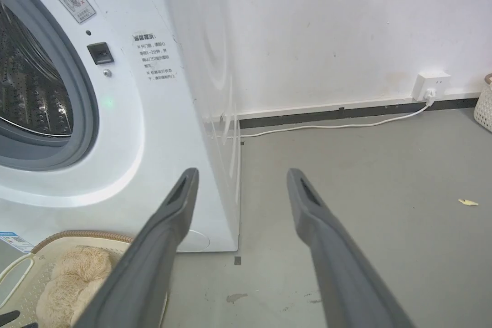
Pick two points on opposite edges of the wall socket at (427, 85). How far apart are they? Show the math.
Actual size: about 11.3 cm
Edge pixels: (414, 87), (449, 84)
Size in pixels = sqrt((449 - 414)^2 + (87 - 84)^2) = 35 px
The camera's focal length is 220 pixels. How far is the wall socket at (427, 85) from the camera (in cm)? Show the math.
Depth = focal length * actual size / size in pixels = 220 * 11.3 / 35 = 71.0 cm
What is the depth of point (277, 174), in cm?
72.3
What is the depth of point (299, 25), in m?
0.664
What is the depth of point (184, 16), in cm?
23.3
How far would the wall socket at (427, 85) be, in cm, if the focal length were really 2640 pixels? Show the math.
Depth = focal length * actual size / size in pixels = 2640 * 11.3 / 35 = 852.3 cm
